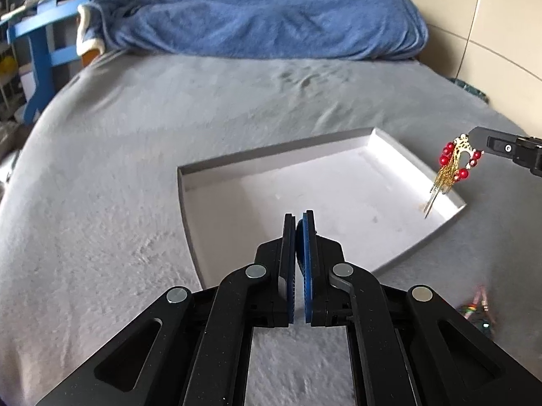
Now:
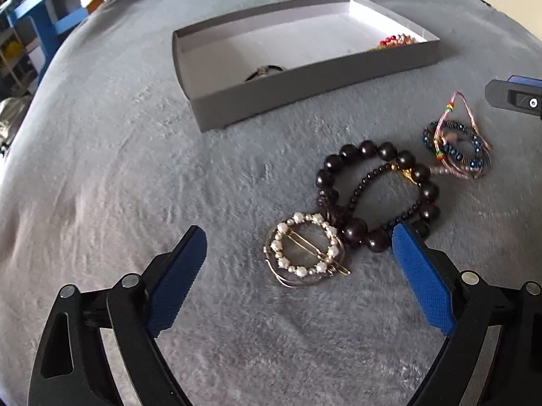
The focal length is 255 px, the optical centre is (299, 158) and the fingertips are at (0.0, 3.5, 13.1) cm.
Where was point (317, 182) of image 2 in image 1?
[353, 394]
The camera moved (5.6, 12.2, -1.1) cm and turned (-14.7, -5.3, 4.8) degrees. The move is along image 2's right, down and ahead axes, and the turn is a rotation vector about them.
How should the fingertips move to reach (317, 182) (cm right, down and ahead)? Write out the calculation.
In image 1: (353, 394)
Lens distortion: too large to triangulate
Estimated depth ≈ 17.0 cm
Right of the camera = (x − centre x) × depth ÷ focal length = (317 − 299) × 17.0 ÷ 255 = 1.2 cm
Down from the camera = (y − centre y) × depth ÷ focal length = (182 − 158) × 17.0 ÷ 255 = 1.6 cm
From the fingertips = (right, down, depth) − fingertips = (1.2, 1.6, 17.0) − (0.0, 3.5, 13.1) = (1.2, -1.9, 3.9) cm
Between the fingers? no
